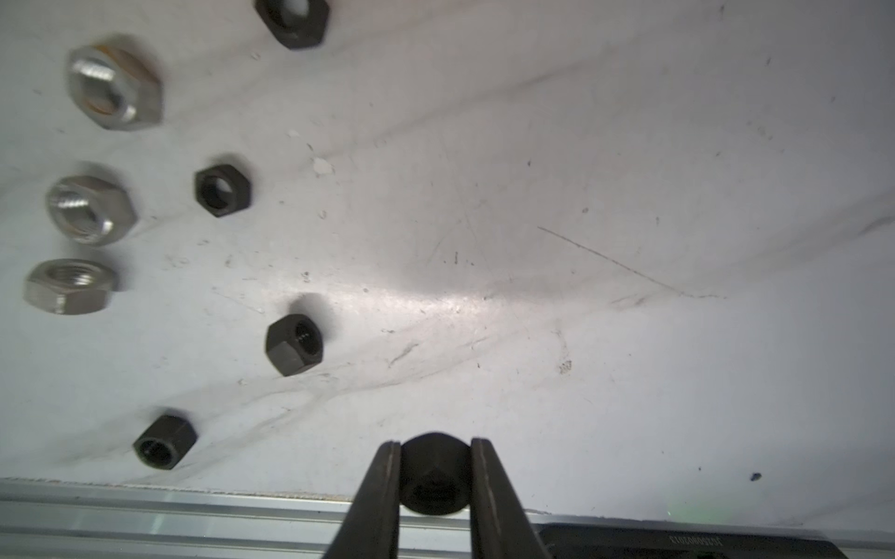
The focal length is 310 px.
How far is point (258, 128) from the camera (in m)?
0.127
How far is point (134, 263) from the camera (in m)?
0.146
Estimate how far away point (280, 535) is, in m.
0.206
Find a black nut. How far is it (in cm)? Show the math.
Position in the image: (293, 348)
Edges: (281, 318), (306, 370)
Span in the image = √((306 - 281)² + (370 - 318)²) = 58 px
Real span ≈ 2.4 cm
Depth = focal length · real span / span in the image = 310 · 2.4 / 58 = 12.8 cm
